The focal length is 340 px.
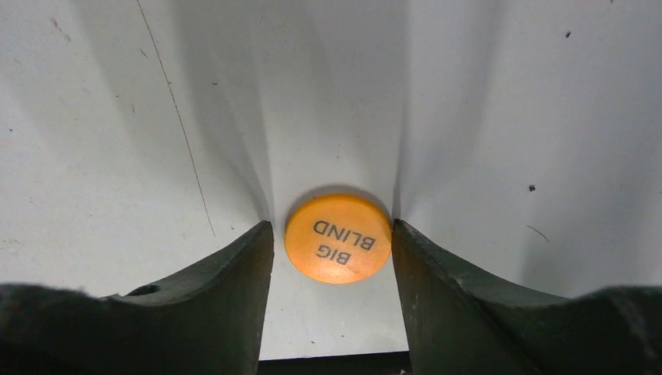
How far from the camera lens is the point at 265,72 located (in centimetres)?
11.8

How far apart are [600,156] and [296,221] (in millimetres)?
126

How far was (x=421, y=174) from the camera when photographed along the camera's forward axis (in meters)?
0.137

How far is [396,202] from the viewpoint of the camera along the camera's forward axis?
0.144 metres

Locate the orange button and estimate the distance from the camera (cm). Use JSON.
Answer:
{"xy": [337, 238], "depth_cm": 14.6}

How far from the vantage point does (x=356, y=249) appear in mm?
148

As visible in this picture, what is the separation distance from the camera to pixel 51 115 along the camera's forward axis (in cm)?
12.6

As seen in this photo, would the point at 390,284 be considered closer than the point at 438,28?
No

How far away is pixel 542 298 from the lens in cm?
6.7

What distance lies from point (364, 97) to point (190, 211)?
90 mm

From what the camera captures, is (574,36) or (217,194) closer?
(574,36)

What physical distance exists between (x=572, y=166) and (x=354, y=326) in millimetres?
130

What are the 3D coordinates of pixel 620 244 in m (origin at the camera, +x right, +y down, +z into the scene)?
(0.133, 0.026, 0.154)

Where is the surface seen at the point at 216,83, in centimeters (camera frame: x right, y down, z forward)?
(-4.2, -3.8, 12.0)

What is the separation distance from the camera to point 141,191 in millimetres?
142

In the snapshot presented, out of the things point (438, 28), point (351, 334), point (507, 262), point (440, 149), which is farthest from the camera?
point (351, 334)

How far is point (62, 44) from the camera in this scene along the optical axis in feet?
0.375
